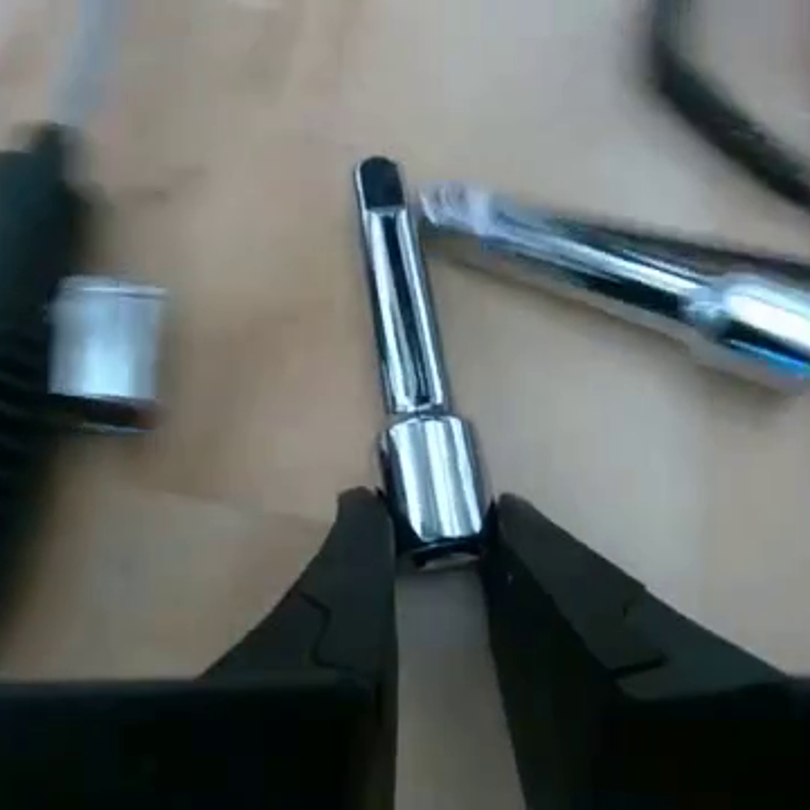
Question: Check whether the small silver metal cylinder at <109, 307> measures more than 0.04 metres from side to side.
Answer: no

